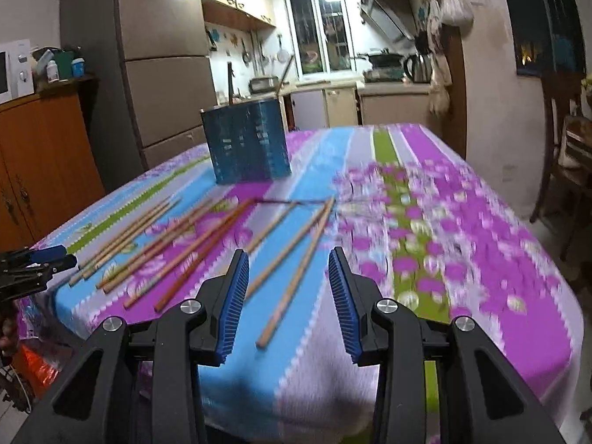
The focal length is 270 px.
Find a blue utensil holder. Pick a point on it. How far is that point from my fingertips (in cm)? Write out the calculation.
Where the fingertips would meet: at (288, 258), depth ~ 12.9 cm
Blue utensil holder: at (245, 136), depth ~ 44.0 cm
Ahead = object depth - fingertip depth = 44.0 - 12.9 = 31.1 cm
Right of the fingertips ~ -6.9 cm
Down from the fingertips ~ -11.6 cm
Straight-line distance = sqrt(ahead**2 + right**2 + down**2) = sqrt(31.1**2 + (-6.9)**2 + (-11.6)**2) = 33.9 cm
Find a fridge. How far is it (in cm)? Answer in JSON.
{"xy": [131, 10], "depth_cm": 75.3}
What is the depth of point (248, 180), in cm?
47.2
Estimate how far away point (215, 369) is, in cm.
14.4
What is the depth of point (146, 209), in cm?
43.2
